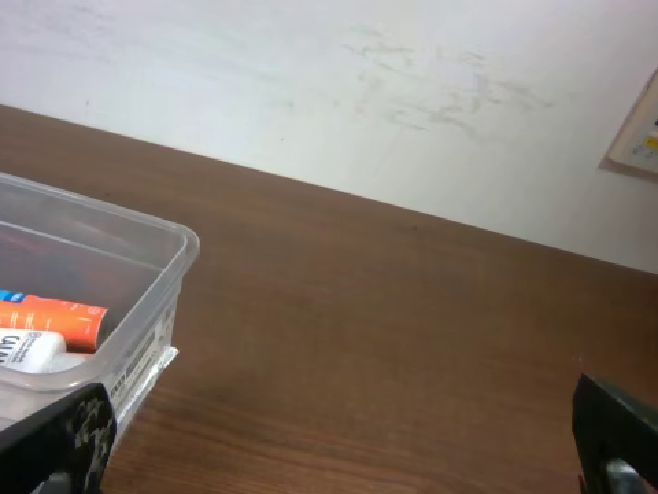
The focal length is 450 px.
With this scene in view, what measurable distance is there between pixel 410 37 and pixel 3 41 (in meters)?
0.519

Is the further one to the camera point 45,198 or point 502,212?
point 502,212

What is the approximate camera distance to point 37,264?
29.0 centimetres

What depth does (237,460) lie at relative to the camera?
25.7 cm

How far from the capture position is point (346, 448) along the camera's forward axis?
282mm

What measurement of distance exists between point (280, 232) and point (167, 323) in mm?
240

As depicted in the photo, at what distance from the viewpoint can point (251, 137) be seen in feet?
1.981

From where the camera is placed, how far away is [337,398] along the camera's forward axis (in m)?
0.314

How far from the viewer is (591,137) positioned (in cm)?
57.3

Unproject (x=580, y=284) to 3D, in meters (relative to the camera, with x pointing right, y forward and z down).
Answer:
(0.323, 0.571, 0.049)

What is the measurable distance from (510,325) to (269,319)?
247mm

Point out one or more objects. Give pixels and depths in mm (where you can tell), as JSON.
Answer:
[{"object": "clear container", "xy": [159, 264]}, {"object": "orange tube", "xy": [0, 308], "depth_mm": 268}, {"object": "brown table", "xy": [411, 314], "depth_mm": 423}]

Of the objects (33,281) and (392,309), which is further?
(392,309)

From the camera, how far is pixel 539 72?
54.0 centimetres

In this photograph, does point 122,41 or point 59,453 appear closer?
point 59,453

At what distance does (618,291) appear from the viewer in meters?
0.581

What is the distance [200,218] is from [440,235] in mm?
307

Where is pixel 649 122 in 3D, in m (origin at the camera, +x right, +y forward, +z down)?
(0.405, 0.560, -0.157)
